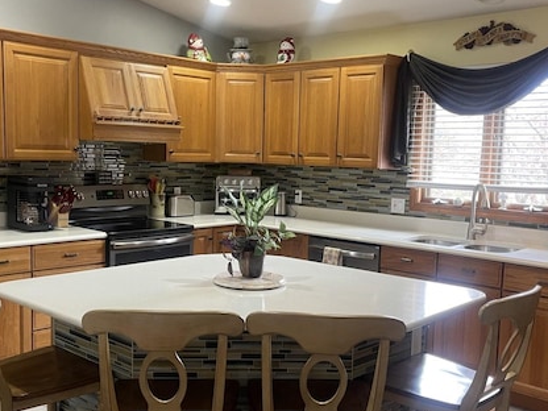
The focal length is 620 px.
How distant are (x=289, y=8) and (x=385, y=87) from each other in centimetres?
92

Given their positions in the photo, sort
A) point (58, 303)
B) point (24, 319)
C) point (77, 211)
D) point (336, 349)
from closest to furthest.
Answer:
point (336, 349) → point (58, 303) → point (24, 319) → point (77, 211)

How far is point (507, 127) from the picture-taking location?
166 inches

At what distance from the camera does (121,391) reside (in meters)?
2.09

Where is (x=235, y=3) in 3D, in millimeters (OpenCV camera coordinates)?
(-292, -1503, 4654)

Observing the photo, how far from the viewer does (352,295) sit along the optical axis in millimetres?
2475

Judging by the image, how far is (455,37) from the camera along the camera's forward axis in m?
4.37

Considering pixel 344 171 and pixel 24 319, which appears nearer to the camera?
pixel 24 319

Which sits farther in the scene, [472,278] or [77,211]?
[77,211]

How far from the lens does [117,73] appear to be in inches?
171

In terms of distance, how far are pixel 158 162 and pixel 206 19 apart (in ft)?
4.05

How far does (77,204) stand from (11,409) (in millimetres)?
2663

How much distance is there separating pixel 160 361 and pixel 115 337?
0.70 ft

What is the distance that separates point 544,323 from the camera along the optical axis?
11.2 feet

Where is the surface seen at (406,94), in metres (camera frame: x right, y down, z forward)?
(0.96, -0.81, 4.56)

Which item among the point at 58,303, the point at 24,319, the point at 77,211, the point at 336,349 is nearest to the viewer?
the point at 336,349

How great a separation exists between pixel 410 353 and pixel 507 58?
2.40m

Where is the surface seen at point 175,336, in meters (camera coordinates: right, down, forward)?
(-0.28, 0.38, 1.76)

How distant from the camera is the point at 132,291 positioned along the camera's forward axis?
2.41 m

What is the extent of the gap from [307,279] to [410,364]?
577 mm

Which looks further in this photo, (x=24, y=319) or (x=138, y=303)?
(x=24, y=319)

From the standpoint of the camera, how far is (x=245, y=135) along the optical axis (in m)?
5.10

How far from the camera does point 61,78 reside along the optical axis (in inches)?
159
